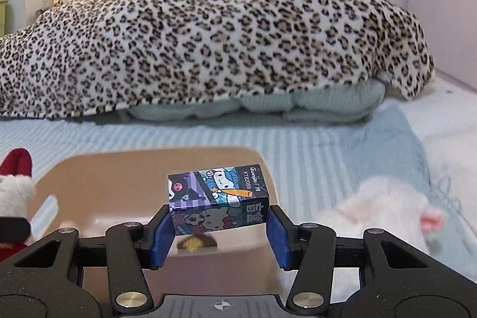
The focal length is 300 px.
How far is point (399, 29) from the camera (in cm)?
60.5
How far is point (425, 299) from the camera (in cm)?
4.9
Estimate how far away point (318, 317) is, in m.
0.052
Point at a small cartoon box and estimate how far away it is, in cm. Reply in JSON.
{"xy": [213, 199], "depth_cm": 12.9}
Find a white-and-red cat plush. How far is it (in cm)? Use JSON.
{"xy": [4, 194], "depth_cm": 17.7}
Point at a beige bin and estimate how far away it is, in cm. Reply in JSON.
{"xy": [99, 192], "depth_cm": 43.3}
